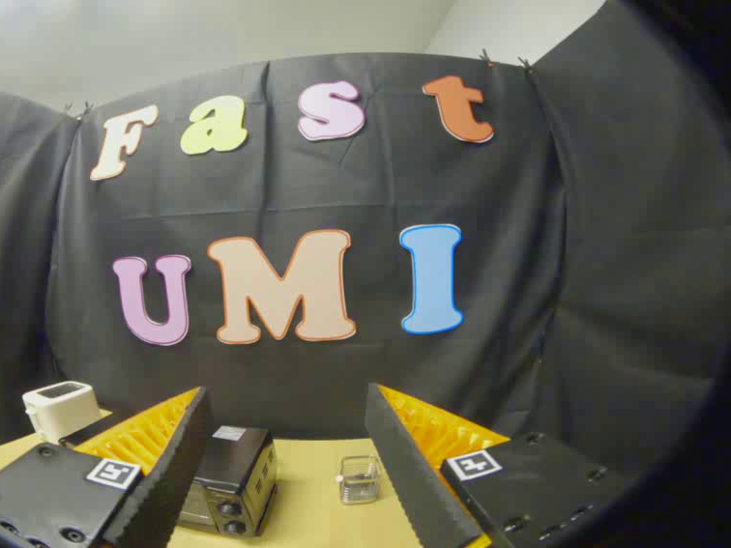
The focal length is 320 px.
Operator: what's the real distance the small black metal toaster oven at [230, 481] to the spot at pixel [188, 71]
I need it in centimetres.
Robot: Between the small black metal toaster oven at [230, 481] and the spot at pixel [188, 71], the distance is 136.2 cm.
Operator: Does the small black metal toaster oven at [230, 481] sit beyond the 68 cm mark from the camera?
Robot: No.
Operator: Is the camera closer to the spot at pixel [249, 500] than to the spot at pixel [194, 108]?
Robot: Yes.
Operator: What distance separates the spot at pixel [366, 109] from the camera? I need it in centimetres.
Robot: Seen from the camera, the spot at pixel [366, 109] lies at a depth of 78.0 cm.
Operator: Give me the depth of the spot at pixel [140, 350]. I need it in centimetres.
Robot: From the viewpoint of this photo, the spot at pixel [140, 350] is 74.9 cm away.
